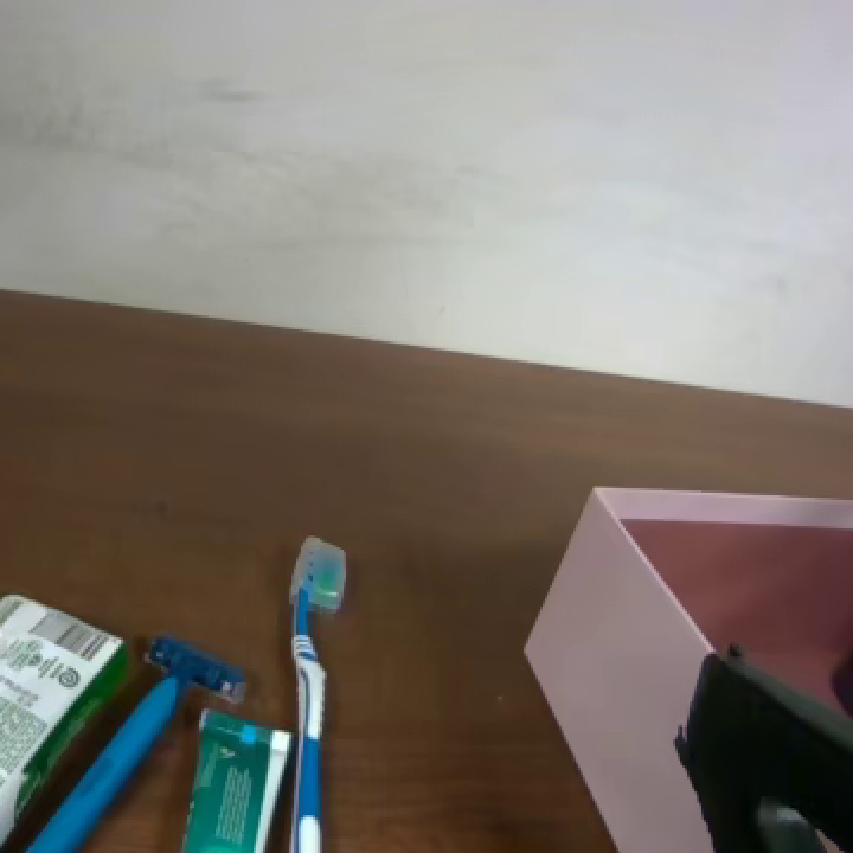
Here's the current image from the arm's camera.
(1) Would pushing the green packet at (x=41, y=666) to the left, as seen from the camera, move it toward the toothpaste tube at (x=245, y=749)?
(A) yes
(B) no
Solution: B
(2) Sweeping a sheet leftward across the whole view, which ends up covered first: the toothpaste tube or the green packet at (x=41, y=666)?
(A) the toothpaste tube
(B) the green packet
Solution: A
